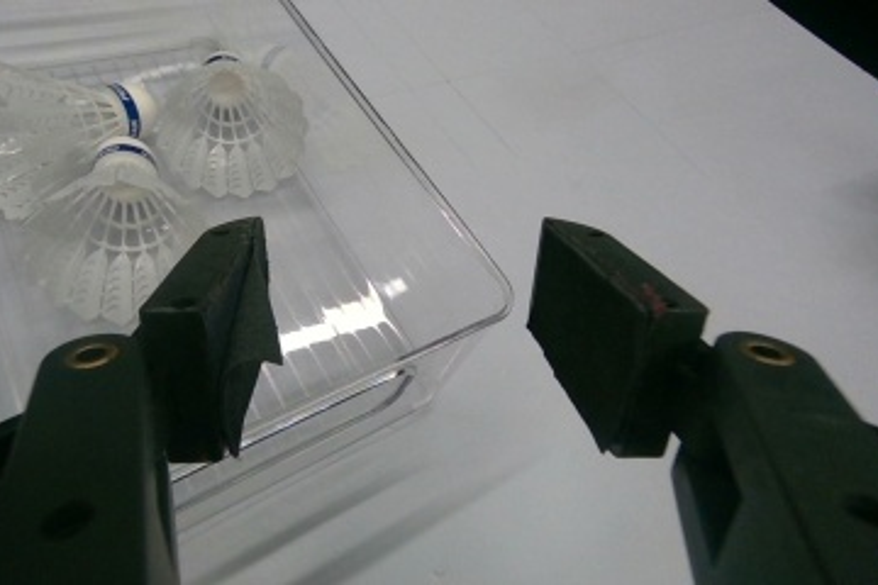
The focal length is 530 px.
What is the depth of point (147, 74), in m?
0.284
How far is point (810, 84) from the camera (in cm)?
43.8
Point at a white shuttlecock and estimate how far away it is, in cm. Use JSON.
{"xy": [232, 123], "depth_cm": 26.5}
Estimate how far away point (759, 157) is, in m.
0.365
